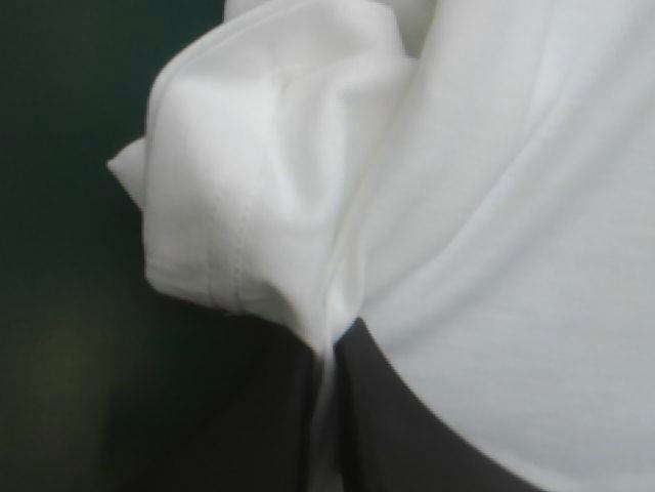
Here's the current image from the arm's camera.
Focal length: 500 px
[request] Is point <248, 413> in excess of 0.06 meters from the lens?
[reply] Yes.
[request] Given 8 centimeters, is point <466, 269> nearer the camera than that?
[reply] No.
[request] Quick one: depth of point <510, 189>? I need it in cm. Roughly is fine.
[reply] 15 centimeters.
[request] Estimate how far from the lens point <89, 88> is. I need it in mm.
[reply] 134 millimeters.
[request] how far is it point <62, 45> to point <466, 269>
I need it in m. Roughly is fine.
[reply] 0.12 meters.
